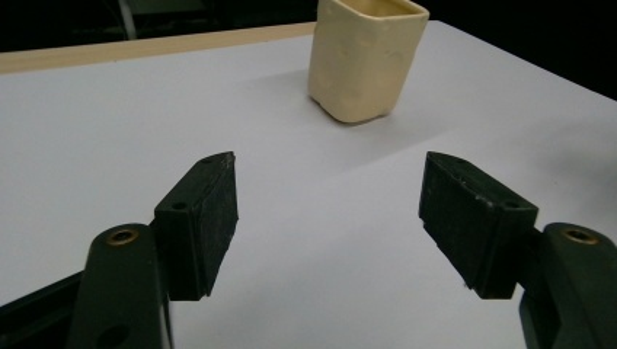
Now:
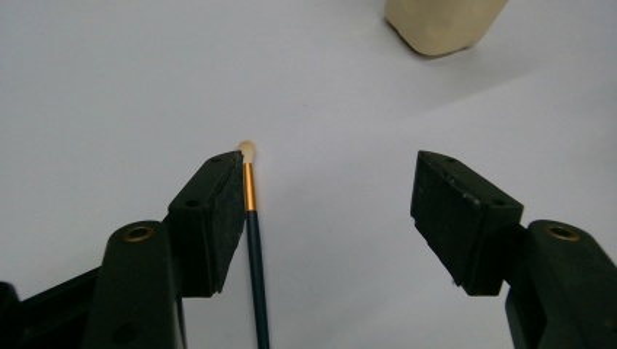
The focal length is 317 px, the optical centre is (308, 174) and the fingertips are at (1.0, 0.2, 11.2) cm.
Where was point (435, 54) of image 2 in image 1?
[355, 121]
